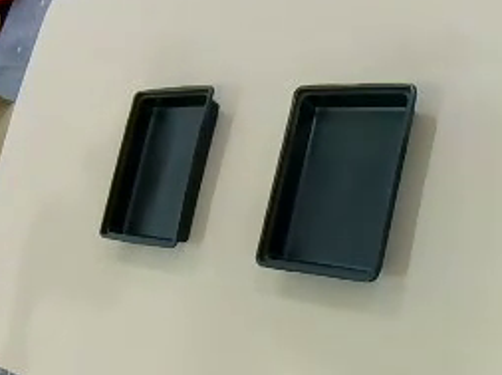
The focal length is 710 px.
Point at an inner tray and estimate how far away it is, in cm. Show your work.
Location: (163, 153)
Edge pixels: (142, 242), (178, 87)
Size in the image = sqrt((178 - 142)**2 + (242 - 87)**2) = 159 px
True size ~ 18.9 cm
Depth = focal length * true size / size in the image = 710 * 18.9 / 159 = 84.4 cm
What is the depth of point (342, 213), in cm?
69.2
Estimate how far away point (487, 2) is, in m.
0.653
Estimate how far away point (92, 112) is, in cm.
93.8
